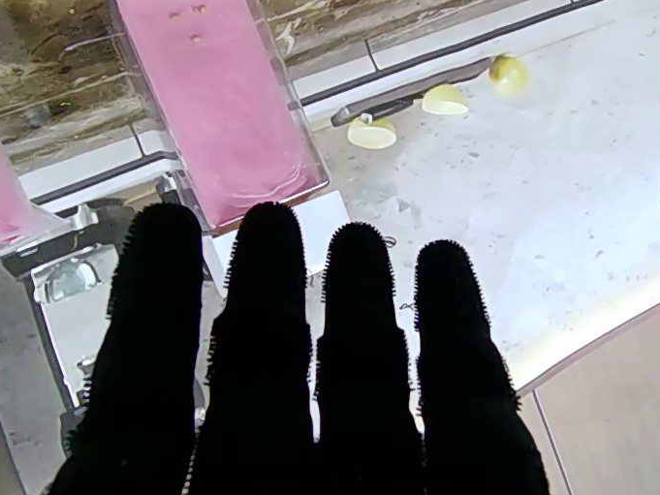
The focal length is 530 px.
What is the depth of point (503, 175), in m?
0.53
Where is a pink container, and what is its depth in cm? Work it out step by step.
Location: (220, 90)
Opposite edges: (156, 115), (283, 64)
Apparent span = √((283 − 156)² + (115 − 64)²) = 137 px
Actual span ≈ 5.6 cm
Distance from the camera = focal length × actual span ÷ apparent span = 530 × 5.6 ÷ 137 = 21.7 cm
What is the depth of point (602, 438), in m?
0.52
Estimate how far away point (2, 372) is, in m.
0.44
